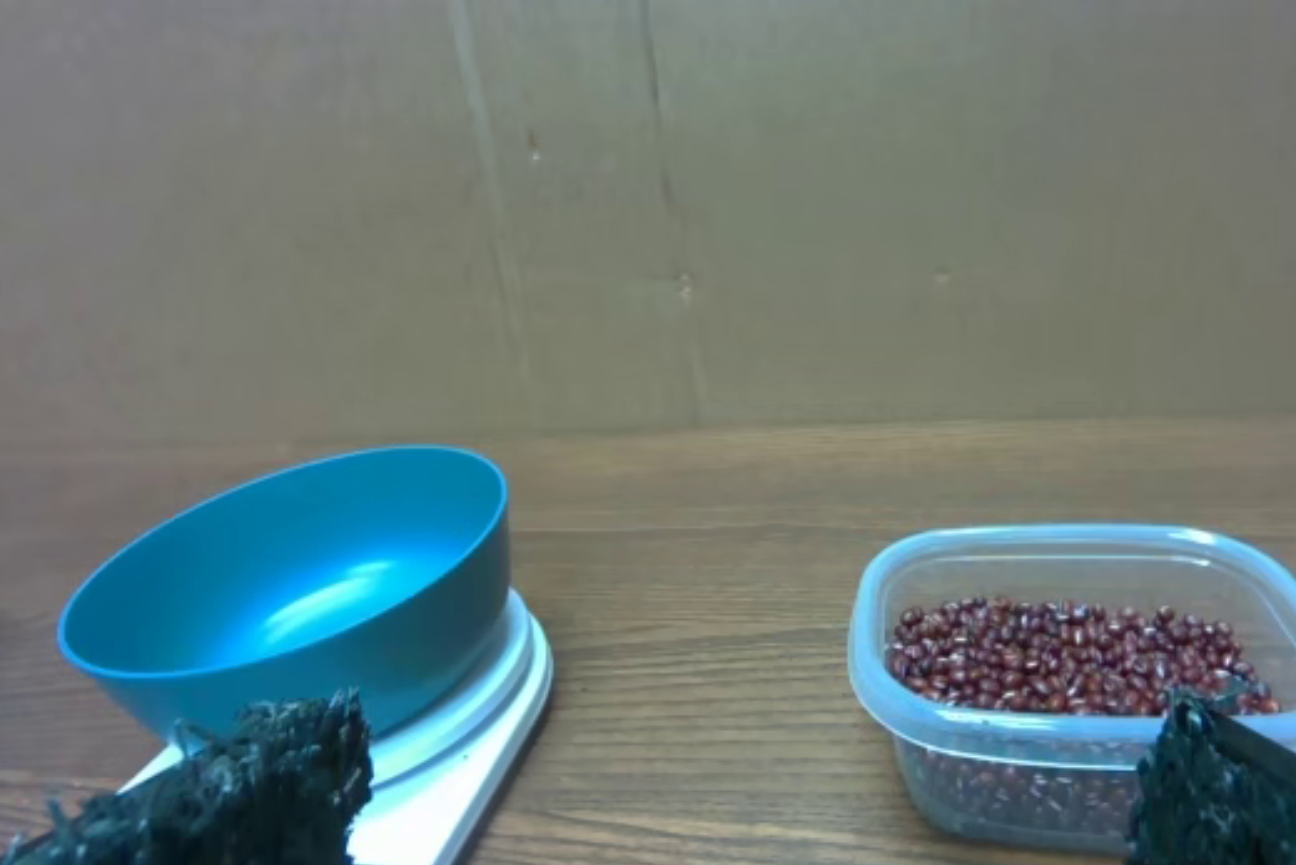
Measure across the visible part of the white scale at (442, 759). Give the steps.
Actual size: about 4.4 cm
Edges: (400, 727), (498, 786)
Size in pixels = sqrt((498 - 400)^2 + (786 - 727)^2) = 114 px
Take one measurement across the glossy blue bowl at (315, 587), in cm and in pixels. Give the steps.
Actual size: about 16.4 cm
Edges: (72, 597), (506, 586)
Size in pixels = sqrt((506 - 72)^2 + (597 - 586)^2) = 434 px
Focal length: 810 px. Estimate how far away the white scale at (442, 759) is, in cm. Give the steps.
Distance from the camera = focal length * actual size / size in pixels = 810 * 4.4 / 114 = 31.3 cm
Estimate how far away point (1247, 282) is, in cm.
54.6
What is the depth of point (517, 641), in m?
0.36
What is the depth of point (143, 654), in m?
0.33
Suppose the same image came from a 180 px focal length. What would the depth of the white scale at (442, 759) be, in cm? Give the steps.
Distance from the camera = focal length * actual size / size in pixels = 180 * 4.4 / 114 = 6.9 cm
